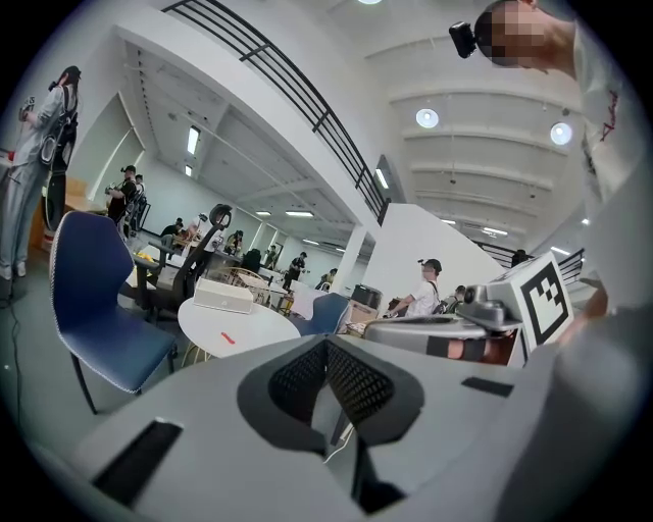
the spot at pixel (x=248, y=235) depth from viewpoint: 5.8 m.
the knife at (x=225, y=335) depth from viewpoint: 0.4 m.
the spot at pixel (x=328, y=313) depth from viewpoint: 1.4 m.
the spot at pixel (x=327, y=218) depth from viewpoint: 4.6 m.
